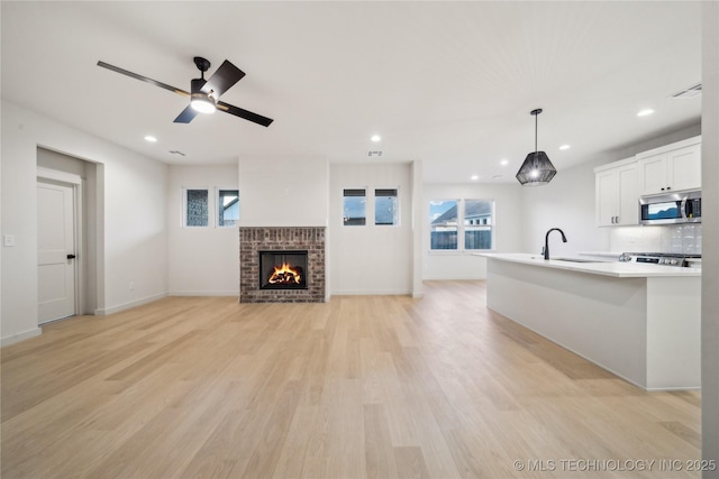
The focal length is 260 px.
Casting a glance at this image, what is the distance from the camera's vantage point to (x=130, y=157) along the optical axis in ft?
15.6

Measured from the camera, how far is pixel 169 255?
5672mm

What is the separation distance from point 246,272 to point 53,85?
11.1 ft

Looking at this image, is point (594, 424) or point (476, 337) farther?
point (476, 337)

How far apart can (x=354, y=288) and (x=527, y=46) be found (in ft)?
15.4

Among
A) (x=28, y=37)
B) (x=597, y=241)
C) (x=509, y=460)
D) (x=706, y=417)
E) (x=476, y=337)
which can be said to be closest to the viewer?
(x=706, y=417)

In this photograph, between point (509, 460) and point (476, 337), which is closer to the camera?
point (509, 460)

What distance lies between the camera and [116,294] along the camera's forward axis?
4438 millimetres

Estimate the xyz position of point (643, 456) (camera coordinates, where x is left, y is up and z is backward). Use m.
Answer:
(-1.54, -1.18, -1.44)

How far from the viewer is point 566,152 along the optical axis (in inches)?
193

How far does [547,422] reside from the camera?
1.70m

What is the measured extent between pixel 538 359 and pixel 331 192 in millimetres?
4517

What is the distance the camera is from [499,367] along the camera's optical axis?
2.42m

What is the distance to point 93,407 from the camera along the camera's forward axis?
187 cm

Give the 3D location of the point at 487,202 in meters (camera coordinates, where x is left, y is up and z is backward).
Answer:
(-3.69, 1.07, -7.65)

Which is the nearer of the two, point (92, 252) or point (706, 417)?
point (706, 417)

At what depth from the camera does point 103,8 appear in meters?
1.79

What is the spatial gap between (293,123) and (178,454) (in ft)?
11.6

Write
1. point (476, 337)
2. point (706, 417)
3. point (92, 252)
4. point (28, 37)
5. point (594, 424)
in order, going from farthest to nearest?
point (92, 252), point (476, 337), point (28, 37), point (594, 424), point (706, 417)

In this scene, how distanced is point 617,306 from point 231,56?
3949 millimetres

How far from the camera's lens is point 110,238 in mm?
4363

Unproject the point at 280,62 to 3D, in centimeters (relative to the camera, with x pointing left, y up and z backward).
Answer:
(70, 157, -233)

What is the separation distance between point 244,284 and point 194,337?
74.7 inches
